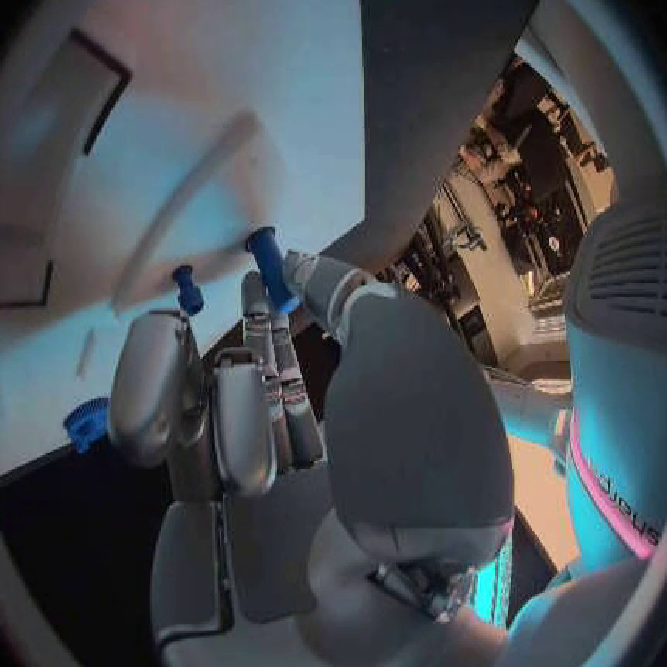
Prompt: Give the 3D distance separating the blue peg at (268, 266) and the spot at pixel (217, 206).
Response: About 4.3 cm.

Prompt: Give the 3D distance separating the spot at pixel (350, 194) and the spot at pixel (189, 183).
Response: About 12.4 cm.

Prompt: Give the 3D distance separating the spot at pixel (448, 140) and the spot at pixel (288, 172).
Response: About 16.7 cm.

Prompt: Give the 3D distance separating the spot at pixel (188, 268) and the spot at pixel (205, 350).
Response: About 17.4 cm.

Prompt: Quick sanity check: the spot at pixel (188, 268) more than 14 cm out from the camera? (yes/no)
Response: No.

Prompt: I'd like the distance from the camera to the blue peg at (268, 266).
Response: About 11.9 cm.

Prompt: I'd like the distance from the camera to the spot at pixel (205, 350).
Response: About 23.8 cm.

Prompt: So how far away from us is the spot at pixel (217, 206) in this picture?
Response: About 8.2 cm.

